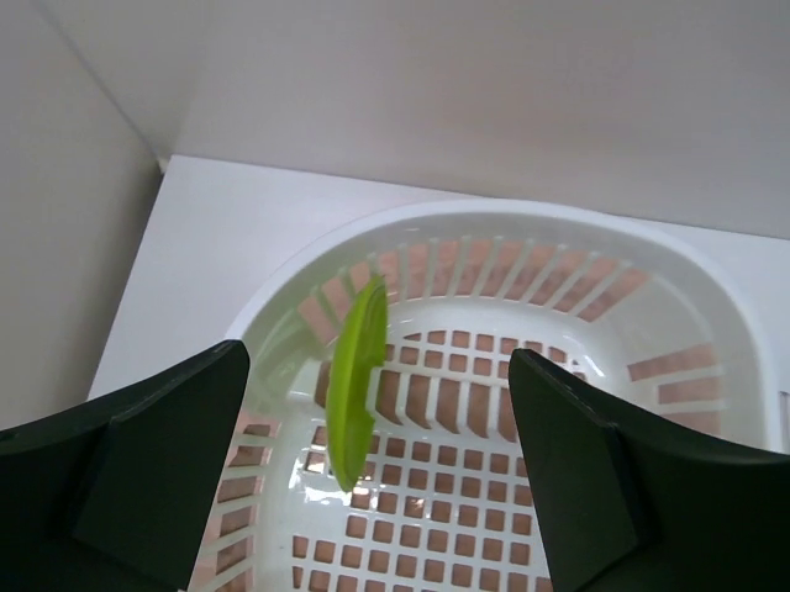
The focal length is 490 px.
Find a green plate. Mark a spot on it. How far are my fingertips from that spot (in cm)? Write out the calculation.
Where the fingertips would meet: at (375, 354), depth ≈ 14.9 cm
Green plate: at (361, 345), depth ≈ 30.2 cm
Forward = object depth - fingertip depth = 30.2 - 14.9 = 15.3 cm
Right of the fingertips ≈ -1.5 cm
Down from the fingertips ≈ 1.2 cm
Straight-line distance = √(forward² + right² + down²) = √(15.3² + (-1.5)² + 1.2²) = 15.4 cm
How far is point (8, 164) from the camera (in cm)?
34.4
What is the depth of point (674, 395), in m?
0.344
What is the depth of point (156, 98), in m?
0.427
